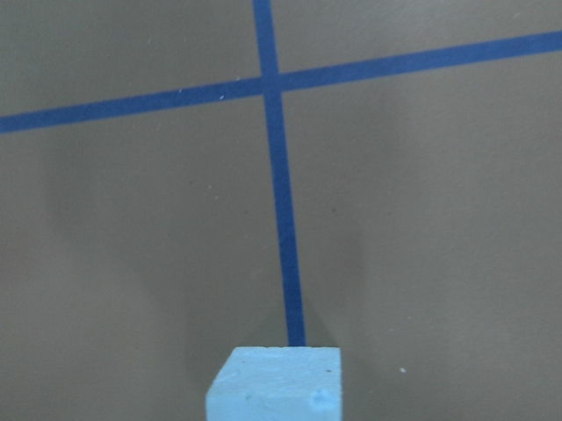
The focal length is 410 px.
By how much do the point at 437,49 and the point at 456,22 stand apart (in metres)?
0.017

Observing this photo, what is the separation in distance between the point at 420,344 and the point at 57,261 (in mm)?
216

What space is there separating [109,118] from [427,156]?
182mm

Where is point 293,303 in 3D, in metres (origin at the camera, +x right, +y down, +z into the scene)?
(0.007, 0.054, 0.229)

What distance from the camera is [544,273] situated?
0.215 metres

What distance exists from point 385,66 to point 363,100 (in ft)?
0.071

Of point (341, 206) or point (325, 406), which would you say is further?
point (341, 206)

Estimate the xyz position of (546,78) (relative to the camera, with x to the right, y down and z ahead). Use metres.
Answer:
(0.139, -0.069, 0.211)

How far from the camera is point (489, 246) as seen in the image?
0.713 feet

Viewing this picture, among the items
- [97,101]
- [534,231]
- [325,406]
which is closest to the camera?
[325,406]

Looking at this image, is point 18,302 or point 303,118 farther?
point 18,302

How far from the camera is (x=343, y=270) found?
22.6 cm

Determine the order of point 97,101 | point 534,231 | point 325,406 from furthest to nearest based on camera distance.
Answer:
point 97,101, point 534,231, point 325,406

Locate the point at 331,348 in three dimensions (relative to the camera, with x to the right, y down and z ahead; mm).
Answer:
(28, 77, 222)

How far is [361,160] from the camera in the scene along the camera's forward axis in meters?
0.223

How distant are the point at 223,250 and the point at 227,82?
0.095m

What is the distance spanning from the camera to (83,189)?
0.240m

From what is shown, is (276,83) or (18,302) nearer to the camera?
(276,83)

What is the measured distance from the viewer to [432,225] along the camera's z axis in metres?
0.220

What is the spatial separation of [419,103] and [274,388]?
16.1 cm

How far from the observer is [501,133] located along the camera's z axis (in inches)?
8.45

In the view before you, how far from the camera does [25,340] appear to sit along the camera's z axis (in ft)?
0.813

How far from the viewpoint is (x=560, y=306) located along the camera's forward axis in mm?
214
